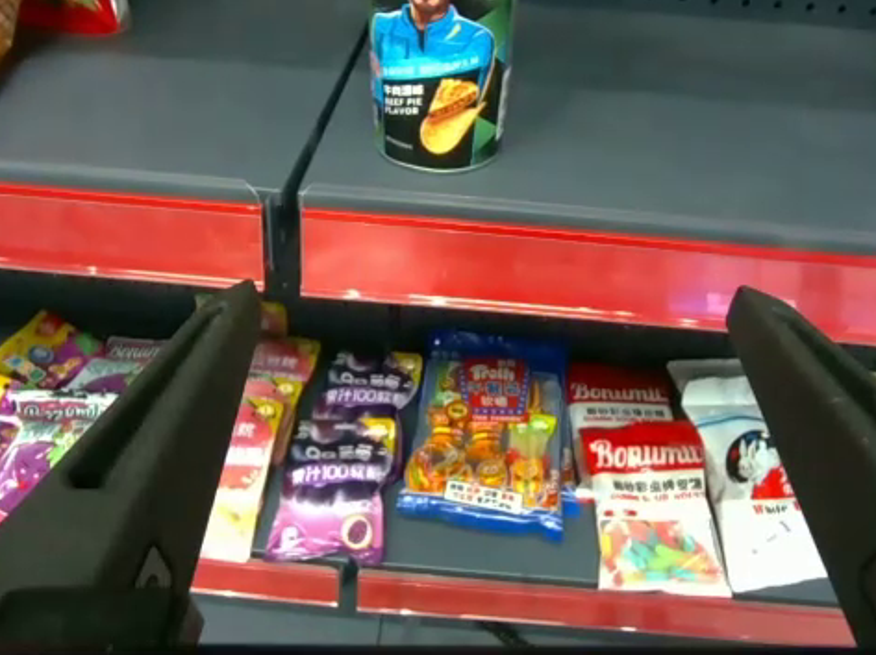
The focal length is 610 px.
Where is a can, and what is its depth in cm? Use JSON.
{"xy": [439, 28], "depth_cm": 24.6}
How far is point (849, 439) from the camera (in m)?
0.090
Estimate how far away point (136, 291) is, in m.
0.771
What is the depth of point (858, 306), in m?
0.268
